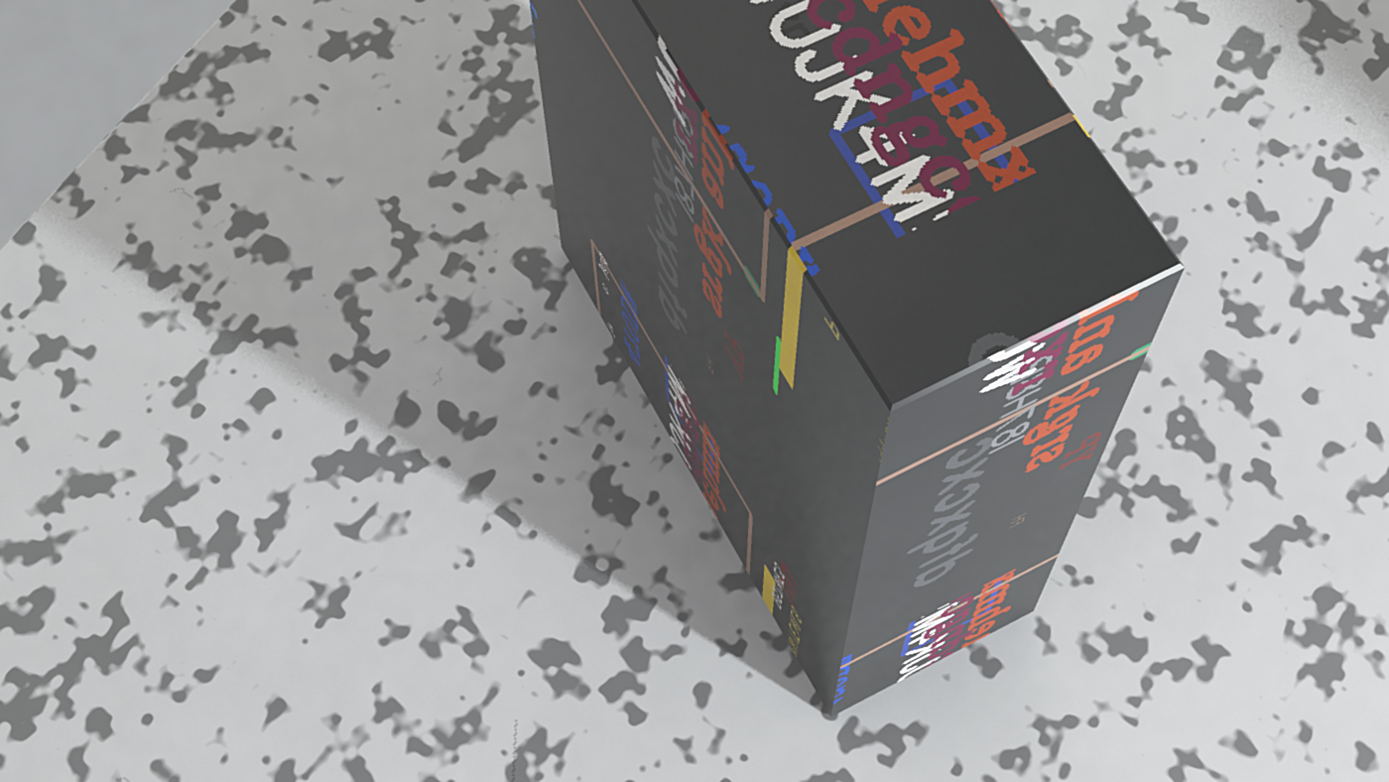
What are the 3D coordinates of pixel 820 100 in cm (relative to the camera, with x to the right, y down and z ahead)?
(2.4, -5.6, 39.1)

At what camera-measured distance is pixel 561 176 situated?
1.806 ft

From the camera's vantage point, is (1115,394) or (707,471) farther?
(707,471)

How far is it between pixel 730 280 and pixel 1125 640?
185 millimetres

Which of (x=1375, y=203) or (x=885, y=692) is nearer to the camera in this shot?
(x=885, y=692)

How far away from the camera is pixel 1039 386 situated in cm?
39.2

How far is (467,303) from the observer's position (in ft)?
1.94

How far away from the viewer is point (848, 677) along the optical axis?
1.673 ft

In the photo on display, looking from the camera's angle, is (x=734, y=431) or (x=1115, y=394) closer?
(x=1115, y=394)

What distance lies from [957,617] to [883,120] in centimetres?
16.9

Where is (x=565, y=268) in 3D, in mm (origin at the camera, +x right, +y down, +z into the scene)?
(-38, -36, 597)

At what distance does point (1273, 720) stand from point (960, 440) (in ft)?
0.62

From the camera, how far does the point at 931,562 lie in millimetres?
458

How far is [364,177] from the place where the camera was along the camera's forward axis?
61.0 centimetres

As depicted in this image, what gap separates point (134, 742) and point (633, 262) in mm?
185

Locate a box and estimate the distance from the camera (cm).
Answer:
(856, 297), 37.2 cm

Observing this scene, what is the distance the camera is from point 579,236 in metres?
0.56

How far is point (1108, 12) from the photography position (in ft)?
2.08
